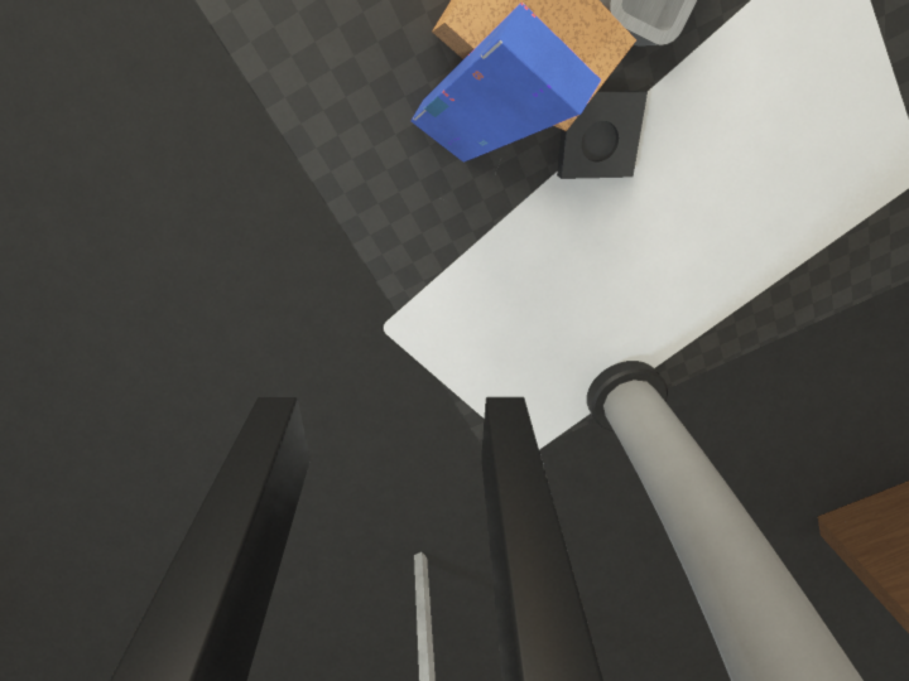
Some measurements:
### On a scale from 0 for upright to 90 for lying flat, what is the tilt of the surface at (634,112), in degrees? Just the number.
90

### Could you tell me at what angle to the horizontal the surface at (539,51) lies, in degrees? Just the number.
21

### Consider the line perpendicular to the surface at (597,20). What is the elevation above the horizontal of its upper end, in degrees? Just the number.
90

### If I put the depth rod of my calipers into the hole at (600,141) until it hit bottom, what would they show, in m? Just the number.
0.007

